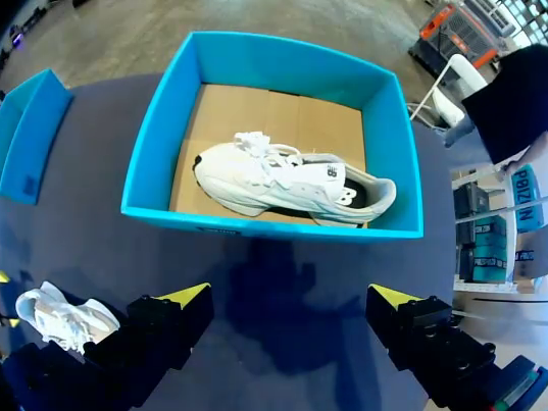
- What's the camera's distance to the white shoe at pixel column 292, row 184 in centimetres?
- ~25.9 cm
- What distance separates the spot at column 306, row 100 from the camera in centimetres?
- ~40.6 cm
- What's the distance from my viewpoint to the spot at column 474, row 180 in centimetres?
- ~99.1 cm
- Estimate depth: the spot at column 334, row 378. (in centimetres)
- ~30.7 cm
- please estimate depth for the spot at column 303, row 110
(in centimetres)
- ~40.1 cm
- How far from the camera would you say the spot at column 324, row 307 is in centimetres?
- ~33.7 cm
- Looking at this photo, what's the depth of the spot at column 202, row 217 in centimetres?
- ~20.0 cm
